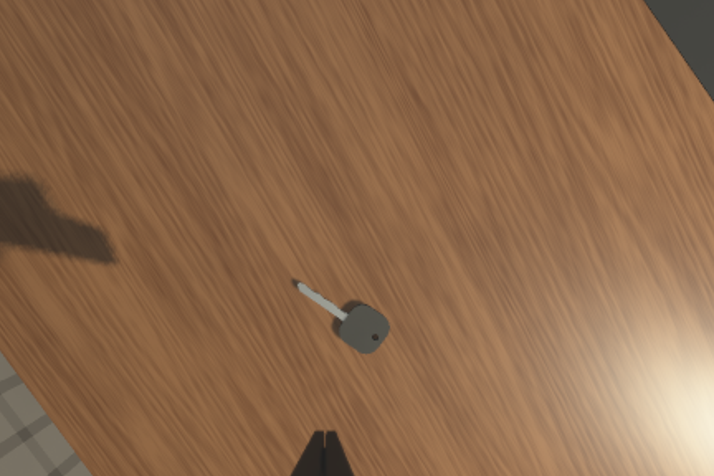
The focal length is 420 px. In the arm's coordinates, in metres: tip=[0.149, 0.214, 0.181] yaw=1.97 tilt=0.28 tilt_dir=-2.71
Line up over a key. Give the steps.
Key: at (354, 323)
Going straight down, the gripper lands at: (337, 356)
Offset right in the picture ≈ 0.010 m
Offset up in the picture ≈ 0.021 m
Picture right, in the arm's axes = (cos(yaw), sin(yaw)) = (cos(1.97), sin(1.97)) = (-0.389, 0.921)
Picture up, in the arm's axes = (-sin(yaw), cos(yaw)) = (-0.921, -0.389)
Move = offset right × picture right + offset up × picture up = 0.010 × (-0.389, 0.921) + 0.021 × (-0.921, -0.389) = (-0.023, 0.001) m
Target = tip + move = (0.149, 0.214) + (-0.023, 0.001) = (0.126, 0.215) m
Length of the move = √((-0.023)² + 0.001²) = 0.023 m
Lined up already (within 0.02 m)? 0.023 ≥ 0.02, so no
